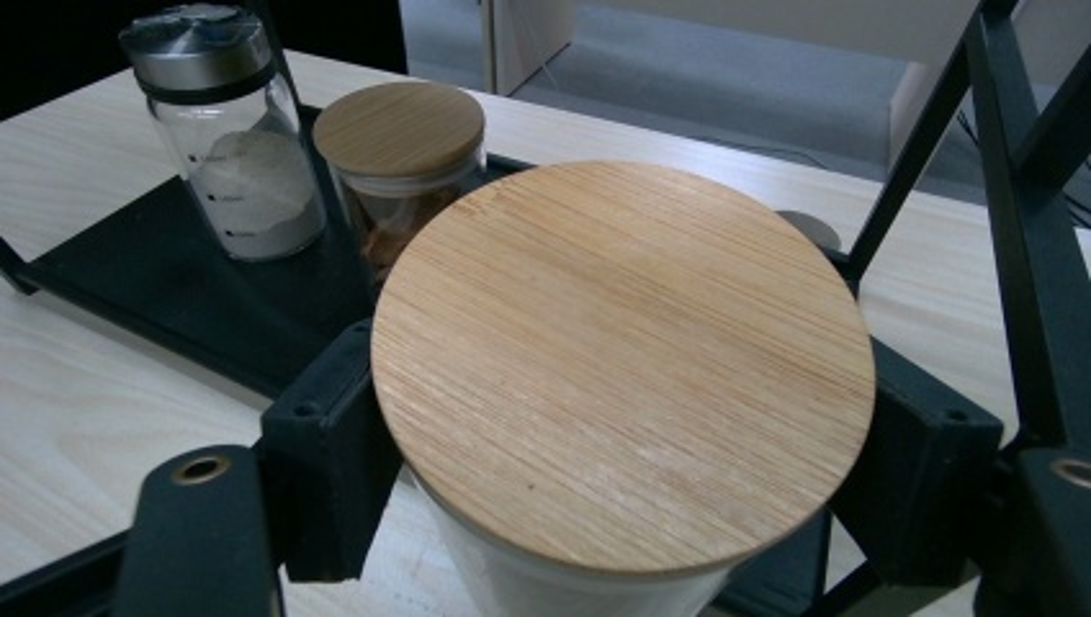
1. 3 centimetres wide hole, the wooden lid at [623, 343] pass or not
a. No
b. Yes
a. No
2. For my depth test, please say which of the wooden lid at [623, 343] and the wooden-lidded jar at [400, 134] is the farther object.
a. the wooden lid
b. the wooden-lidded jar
b. the wooden-lidded jar
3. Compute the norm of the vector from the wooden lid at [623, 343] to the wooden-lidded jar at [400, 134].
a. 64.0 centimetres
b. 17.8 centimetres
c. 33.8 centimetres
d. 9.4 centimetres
b. 17.8 centimetres
